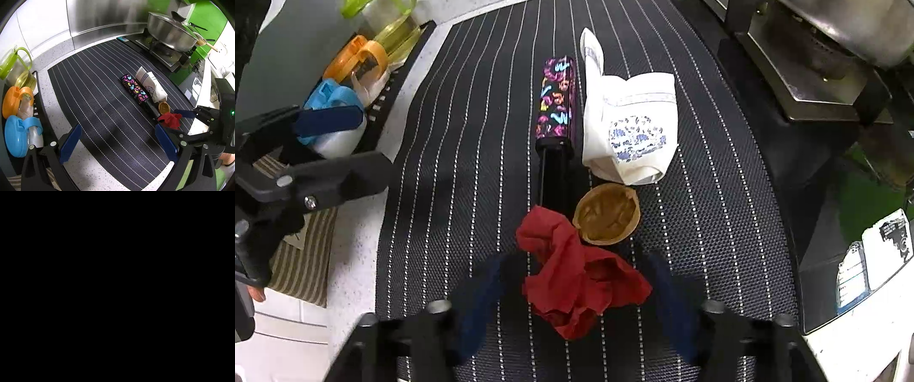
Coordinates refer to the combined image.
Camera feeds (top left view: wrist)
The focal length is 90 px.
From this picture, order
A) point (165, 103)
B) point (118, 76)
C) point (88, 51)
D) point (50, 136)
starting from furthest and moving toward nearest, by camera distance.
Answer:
point (88, 51) > point (118, 76) > point (165, 103) > point (50, 136)

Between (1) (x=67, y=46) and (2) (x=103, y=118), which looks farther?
(1) (x=67, y=46)

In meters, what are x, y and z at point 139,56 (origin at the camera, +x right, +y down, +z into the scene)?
(0.076, -0.154, 0.291)

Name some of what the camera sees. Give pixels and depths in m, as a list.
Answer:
- steel pot (170,34): 0.194 m
- speckled white bench (91,173): 0.134 m

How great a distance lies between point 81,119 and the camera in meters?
0.182

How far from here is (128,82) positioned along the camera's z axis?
20.5 centimetres

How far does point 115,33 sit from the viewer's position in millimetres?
333

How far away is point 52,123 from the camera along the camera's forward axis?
6.55 inches

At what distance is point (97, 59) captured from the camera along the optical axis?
263 millimetres

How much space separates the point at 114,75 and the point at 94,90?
0.069m

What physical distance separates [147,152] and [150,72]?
0.209 metres

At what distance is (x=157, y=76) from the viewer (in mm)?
259

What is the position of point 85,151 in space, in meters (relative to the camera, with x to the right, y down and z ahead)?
(-0.067, 0.105, 0.154)

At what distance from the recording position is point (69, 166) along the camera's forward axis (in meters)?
0.132

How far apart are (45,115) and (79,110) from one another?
0.329ft

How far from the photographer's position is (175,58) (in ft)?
1.028

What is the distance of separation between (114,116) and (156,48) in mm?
332

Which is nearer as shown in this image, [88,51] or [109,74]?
[109,74]
